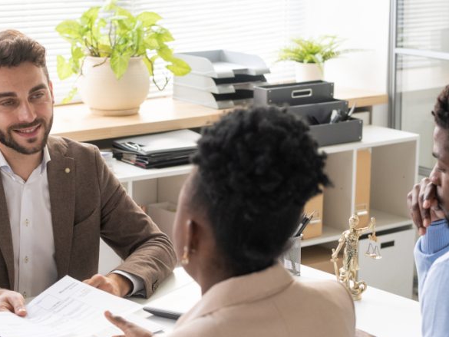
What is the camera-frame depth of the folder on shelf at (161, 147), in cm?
359.0
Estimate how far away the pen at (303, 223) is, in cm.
231.2
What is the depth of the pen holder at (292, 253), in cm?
241.8
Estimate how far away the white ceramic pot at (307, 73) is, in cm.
434.0
